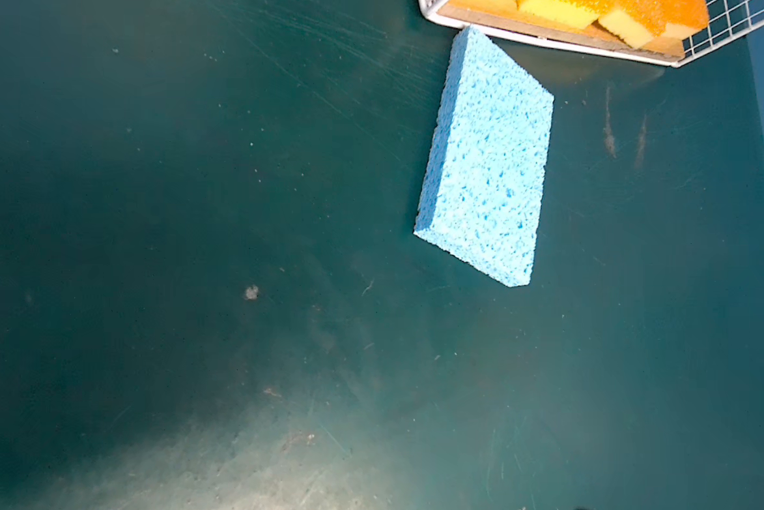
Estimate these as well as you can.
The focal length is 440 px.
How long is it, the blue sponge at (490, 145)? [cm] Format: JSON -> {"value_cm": 11.9}
